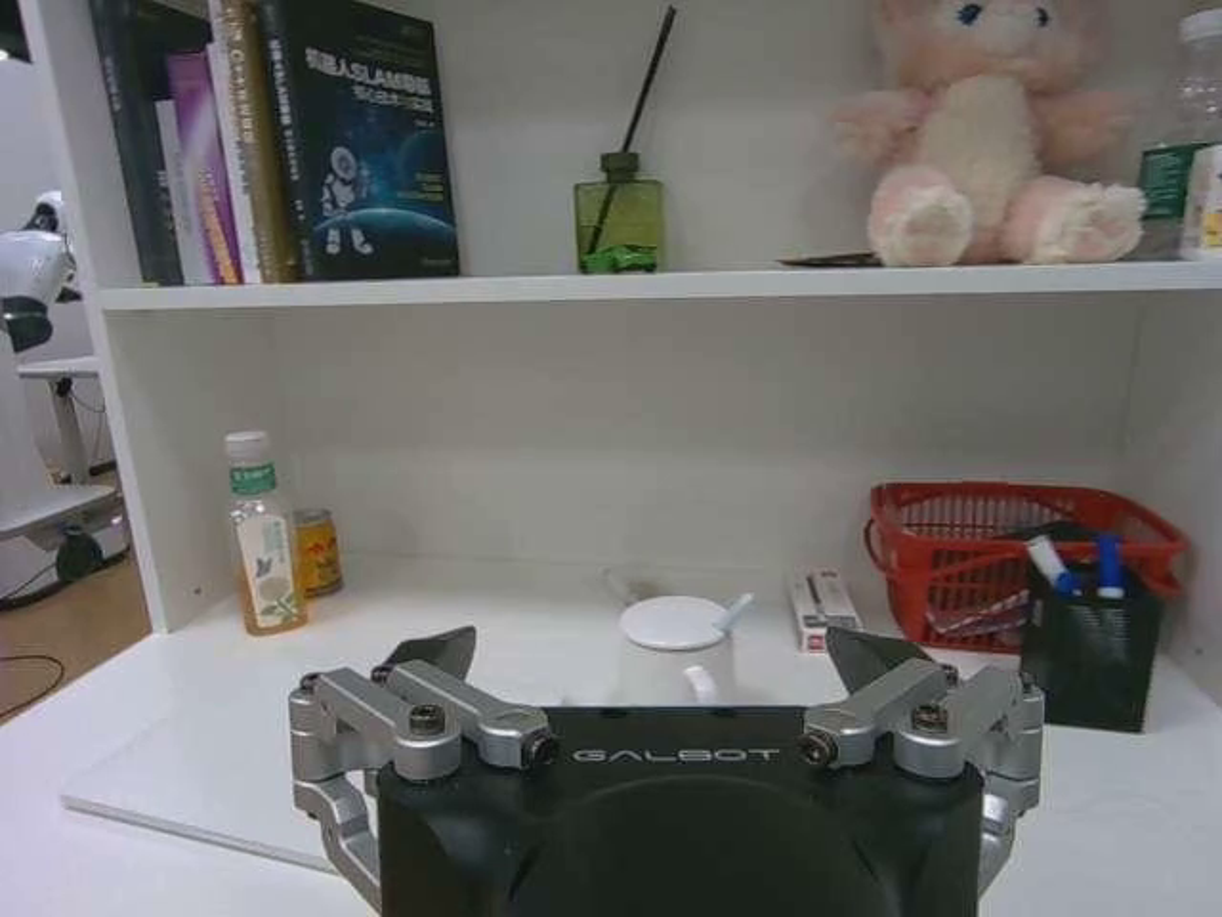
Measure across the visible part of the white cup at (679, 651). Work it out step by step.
Real span ≈ 8.0 cm
Opposite edges: (621, 651), (732, 651)
Span in the image = 732 - 621 = 111 px
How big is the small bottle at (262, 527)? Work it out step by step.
Real span ≈ 20.5 cm
Opposite edges: (249, 433), (277, 633)
Span in the image = √((277 - 249)² + (633 - 433)²) = 202 px
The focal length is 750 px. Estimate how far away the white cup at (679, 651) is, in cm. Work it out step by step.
Depth = focal length × real span / span in the image = 750 × 8.0 / 111 = 54.1 cm
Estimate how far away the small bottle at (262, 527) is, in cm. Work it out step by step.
Depth = focal length × real span / span in the image = 750 × 20.5 / 202 = 76.1 cm
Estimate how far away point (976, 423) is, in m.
0.79
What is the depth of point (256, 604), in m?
0.74
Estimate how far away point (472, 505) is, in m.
0.92
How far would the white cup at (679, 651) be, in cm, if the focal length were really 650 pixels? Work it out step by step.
Depth = focal length × real span / span in the image = 650 × 8.0 / 111 = 46.8 cm
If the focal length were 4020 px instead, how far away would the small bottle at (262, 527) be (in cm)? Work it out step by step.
Depth = focal length × real span / span in the image = 4020 × 20.5 / 202 = 408.0 cm
